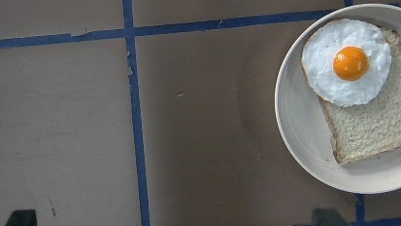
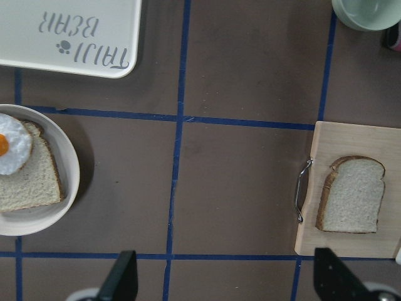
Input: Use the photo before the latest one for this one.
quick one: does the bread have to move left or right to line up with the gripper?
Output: left
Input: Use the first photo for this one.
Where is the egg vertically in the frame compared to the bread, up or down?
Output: up
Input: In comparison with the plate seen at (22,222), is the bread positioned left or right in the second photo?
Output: right
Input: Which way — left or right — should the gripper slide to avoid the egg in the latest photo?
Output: right
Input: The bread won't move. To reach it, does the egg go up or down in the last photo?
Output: down
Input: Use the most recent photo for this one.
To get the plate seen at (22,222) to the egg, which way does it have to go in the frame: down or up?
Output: up
